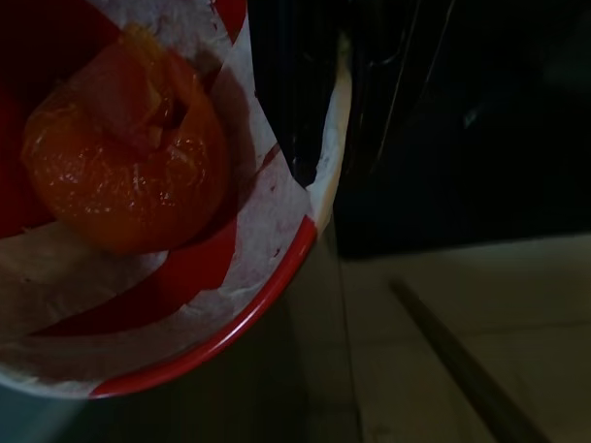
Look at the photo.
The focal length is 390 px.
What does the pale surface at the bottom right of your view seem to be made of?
It seems to be made of tiles.

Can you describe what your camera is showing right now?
In dim light, I see a wrinkled, orange-red, tomato-like item in a red-and-white container, with dark gripper parts at the container's edge and a pale tiled surface below.

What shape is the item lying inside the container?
It is roughly round.

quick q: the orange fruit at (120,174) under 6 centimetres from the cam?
Nope.

